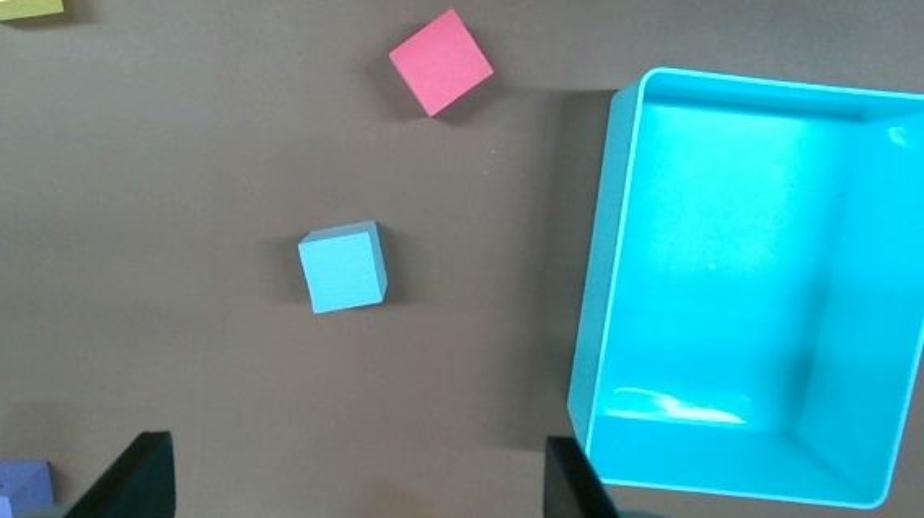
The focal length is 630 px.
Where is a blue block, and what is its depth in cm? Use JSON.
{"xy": [343, 259], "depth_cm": 50.8}
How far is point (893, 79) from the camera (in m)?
0.54
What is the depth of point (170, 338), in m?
0.59
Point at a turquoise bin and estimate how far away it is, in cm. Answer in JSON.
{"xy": [752, 316], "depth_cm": 57.3}
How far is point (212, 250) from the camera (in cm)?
57.6
